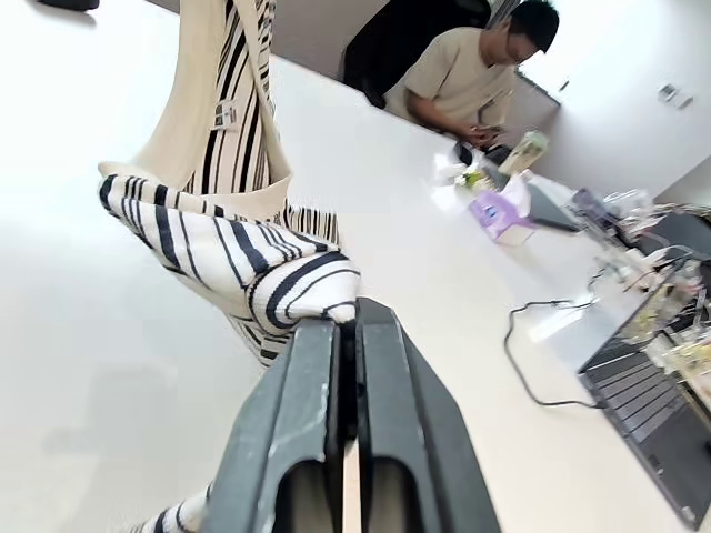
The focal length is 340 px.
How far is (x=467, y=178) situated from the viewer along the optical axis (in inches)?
35.96

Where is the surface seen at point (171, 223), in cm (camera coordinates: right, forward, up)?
(-5.4, 10.0, 1.8)

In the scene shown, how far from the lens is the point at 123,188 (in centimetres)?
10.0

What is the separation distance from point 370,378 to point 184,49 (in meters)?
0.160

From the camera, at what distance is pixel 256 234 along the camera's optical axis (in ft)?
0.330

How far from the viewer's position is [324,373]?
2.58 inches

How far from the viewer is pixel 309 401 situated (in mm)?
61

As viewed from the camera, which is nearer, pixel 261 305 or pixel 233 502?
pixel 233 502

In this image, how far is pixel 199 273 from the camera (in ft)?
0.316

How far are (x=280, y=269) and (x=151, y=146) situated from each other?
0.077m

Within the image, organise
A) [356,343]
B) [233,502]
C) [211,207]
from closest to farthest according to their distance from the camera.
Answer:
[233,502], [356,343], [211,207]

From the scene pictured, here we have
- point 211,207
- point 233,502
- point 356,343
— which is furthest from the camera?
point 211,207

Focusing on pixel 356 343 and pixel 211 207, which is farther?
pixel 211 207

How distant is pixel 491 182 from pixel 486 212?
6.41 inches

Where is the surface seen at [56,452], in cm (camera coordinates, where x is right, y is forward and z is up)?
(-19.5, 21.8, -11.0)

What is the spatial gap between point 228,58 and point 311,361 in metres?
0.148

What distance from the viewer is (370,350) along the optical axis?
68mm

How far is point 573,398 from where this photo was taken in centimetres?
53.6

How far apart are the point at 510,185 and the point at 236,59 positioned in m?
0.776

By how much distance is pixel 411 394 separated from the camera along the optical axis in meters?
0.062

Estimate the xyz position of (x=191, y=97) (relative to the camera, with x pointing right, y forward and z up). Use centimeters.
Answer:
(-6.9, 14.4, 8.0)

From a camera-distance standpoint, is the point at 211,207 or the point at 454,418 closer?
the point at 454,418
